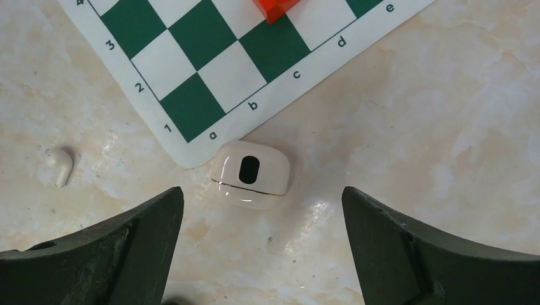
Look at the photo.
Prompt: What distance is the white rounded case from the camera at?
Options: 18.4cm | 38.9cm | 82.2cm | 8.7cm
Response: 18.4cm

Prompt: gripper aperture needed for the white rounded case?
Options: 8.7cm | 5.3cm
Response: 5.3cm

